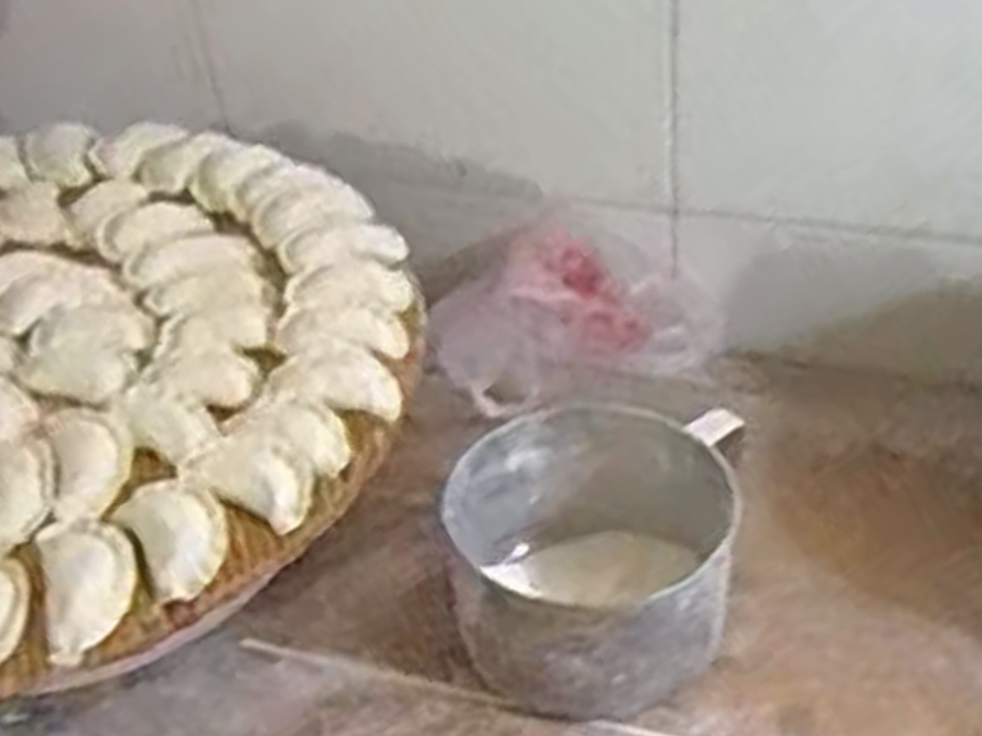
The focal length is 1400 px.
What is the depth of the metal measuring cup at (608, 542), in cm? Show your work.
Endpoints: (590, 401), (590, 721)
Physical size ≈ 16.4 cm
Size in the image = 721 - 401 = 320 px
Depth = focal length × physical size / size in the image = 1400 × 16.4 / 320 = 71.7 cm
